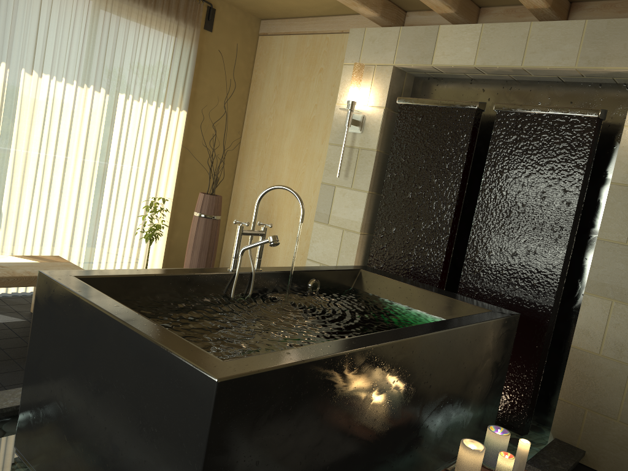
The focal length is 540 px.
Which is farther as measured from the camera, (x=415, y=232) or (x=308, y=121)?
(x=308, y=121)

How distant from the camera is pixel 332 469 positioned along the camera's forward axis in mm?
1847

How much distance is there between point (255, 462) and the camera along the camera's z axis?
153 centimetres

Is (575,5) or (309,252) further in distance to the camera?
(309,252)

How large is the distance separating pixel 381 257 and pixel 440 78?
1.38 m

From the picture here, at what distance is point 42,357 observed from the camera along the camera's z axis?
6.50ft

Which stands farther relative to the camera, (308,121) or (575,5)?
(308,121)

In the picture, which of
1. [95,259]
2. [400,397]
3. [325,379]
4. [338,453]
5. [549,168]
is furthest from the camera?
[95,259]

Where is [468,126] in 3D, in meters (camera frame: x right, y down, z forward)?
(1.00, -0.65, 3.52)

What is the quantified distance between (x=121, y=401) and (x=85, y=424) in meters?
0.24

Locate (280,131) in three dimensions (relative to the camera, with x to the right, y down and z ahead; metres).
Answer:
(-0.31, -0.89, 5.04)

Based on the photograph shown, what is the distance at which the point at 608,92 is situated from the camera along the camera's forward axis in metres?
3.26

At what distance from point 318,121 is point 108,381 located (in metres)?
3.44

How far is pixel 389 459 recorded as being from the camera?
84.8 inches

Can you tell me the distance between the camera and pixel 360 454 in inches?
77.6

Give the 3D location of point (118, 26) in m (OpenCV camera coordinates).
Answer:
(-1.51, -1.55, 4.19)

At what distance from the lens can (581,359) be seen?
3015 mm

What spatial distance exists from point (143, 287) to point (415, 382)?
1.19 m

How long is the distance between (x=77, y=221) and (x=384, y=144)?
2448mm

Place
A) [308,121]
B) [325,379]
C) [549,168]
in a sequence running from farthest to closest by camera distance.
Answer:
[308,121], [549,168], [325,379]

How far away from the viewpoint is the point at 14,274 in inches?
124

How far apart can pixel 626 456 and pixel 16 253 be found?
410 centimetres

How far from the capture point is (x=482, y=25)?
3470 millimetres
